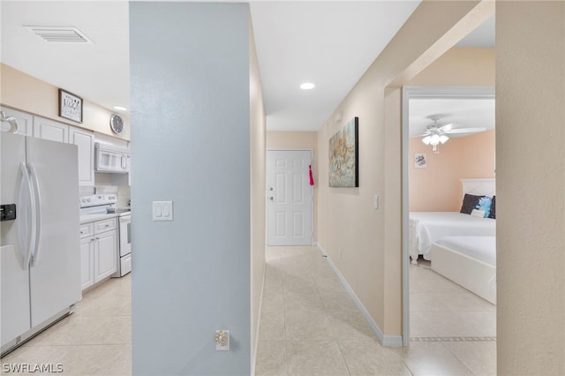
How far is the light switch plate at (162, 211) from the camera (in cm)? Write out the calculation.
Edge pixels: (152, 210), (173, 210)
True size ~ 13.1 cm
Size in the image = 173 - 152 = 21 px
Focal length ~ 250 px
Distance = focal length * true size / size in the image = 250 * 13.1 / 21 = 156.0 cm
